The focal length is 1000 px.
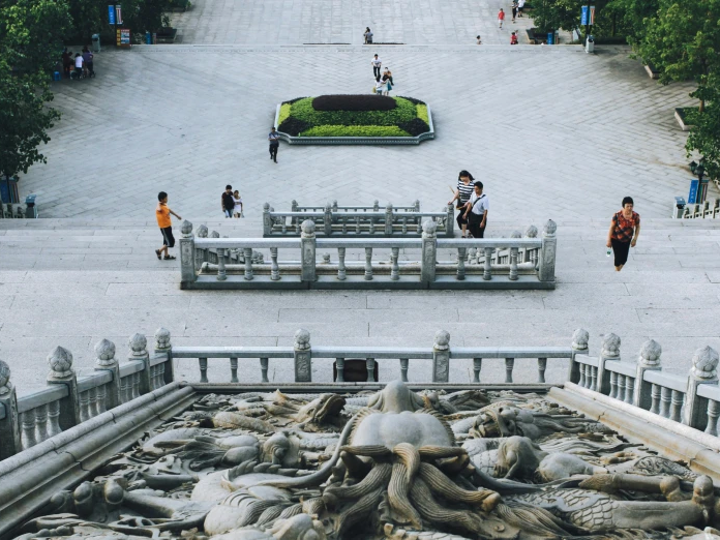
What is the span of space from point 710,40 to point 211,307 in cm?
2410

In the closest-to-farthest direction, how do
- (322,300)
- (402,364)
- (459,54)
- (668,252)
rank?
(402,364), (322,300), (668,252), (459,54)

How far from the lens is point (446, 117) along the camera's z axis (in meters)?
38.9

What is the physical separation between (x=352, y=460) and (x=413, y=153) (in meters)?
27.2

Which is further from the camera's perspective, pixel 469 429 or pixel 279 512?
pixel 469 429

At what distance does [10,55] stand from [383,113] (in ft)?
43.6

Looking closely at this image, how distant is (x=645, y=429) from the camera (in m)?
11.3

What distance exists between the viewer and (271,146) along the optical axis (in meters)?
34.2

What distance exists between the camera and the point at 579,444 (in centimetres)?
1095

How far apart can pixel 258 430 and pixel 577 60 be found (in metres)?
36.3

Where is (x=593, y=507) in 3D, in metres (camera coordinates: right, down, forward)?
(2.11, 2.14, 9.05)

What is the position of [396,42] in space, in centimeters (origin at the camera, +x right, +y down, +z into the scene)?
(175, -1082, 4780)

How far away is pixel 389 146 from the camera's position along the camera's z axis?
36.3 m

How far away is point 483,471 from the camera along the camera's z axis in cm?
996

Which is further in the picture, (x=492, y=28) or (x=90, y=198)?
(x=492, y=28)

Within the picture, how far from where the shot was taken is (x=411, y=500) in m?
8.69

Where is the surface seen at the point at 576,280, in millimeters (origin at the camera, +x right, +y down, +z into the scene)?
(4098, 205, 18950)

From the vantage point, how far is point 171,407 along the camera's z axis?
492 inches

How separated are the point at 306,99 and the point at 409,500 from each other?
32.0 metres

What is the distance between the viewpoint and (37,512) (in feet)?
29.2

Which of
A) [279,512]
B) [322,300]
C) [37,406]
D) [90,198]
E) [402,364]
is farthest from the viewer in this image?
[90,198]

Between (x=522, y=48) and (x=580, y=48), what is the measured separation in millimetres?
2629
